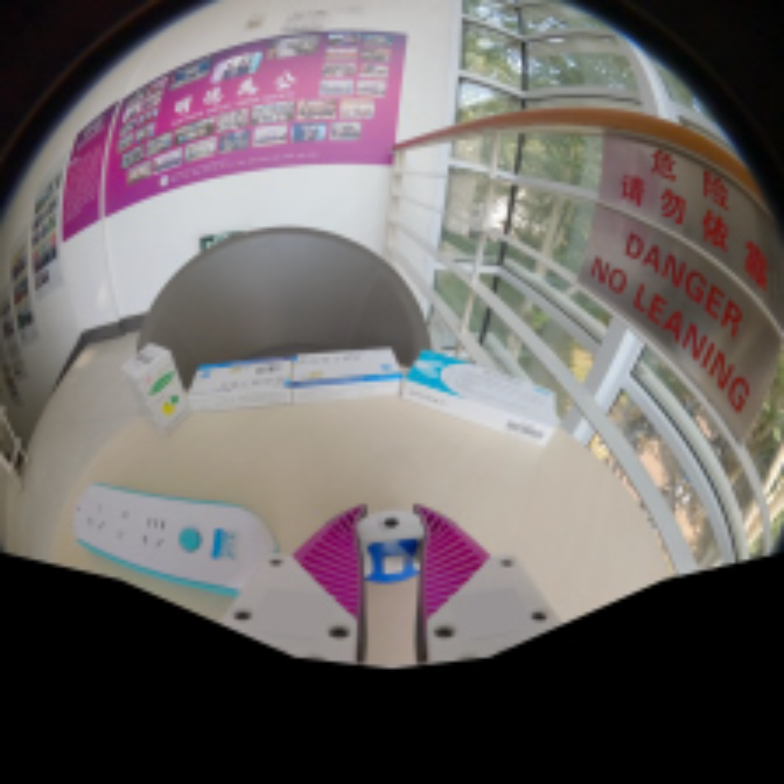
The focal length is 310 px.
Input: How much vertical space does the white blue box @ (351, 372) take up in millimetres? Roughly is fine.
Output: 19 mm
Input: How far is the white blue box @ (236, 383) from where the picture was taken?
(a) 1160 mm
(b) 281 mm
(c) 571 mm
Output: (b) 281 mm
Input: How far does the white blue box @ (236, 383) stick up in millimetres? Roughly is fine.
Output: 17 mm
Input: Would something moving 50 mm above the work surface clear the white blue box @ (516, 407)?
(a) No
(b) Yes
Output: (b) Yes
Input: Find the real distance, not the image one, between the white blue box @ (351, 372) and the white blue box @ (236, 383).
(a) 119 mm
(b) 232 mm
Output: (a) 119 mm
